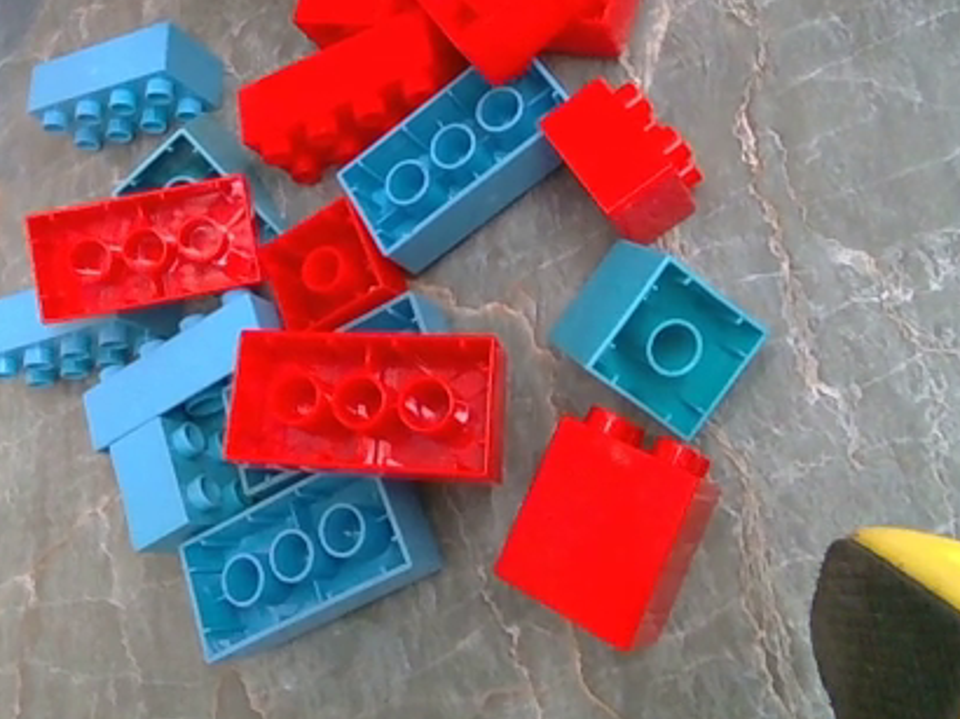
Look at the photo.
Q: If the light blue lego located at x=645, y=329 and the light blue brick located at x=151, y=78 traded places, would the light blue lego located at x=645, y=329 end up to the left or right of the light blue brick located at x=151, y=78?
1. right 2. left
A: 2
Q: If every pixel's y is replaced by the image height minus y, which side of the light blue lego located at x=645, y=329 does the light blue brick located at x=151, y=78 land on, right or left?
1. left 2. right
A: 1
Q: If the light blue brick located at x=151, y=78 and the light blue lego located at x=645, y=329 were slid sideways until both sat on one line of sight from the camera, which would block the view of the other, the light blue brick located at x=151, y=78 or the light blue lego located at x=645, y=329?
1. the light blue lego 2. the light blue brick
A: 1
